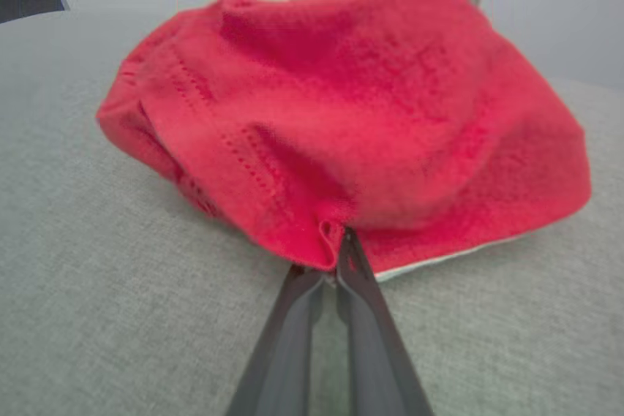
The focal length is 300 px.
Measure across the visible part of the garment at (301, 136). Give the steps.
True size ≈ 16.2 cm
Endpoints: (107, 136), (583, 136)
Apparent size = 583 - 107 = 476 px
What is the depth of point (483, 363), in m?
0.10
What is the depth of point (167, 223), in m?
0.13
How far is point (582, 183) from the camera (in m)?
0.11
